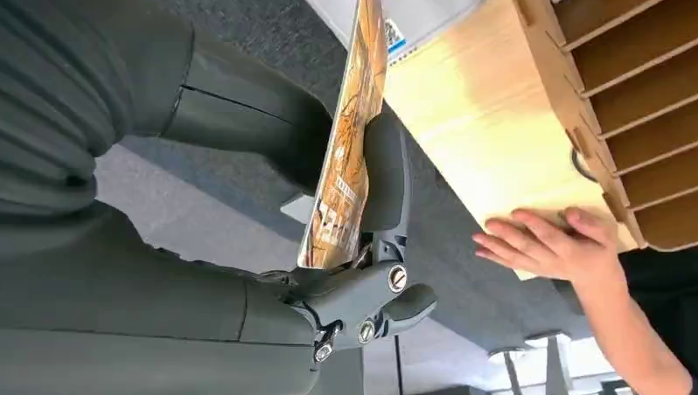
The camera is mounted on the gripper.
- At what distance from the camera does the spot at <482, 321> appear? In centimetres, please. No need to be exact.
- 291 centimetres.
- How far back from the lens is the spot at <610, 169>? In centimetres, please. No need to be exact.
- 20 centimetres.
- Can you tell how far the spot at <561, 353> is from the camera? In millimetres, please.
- 3030 millimetres.
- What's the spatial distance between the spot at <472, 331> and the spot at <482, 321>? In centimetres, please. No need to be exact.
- 25 centimetres.
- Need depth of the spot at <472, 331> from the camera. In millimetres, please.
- 3098 millimetres.
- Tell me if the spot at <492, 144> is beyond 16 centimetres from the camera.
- Yes.
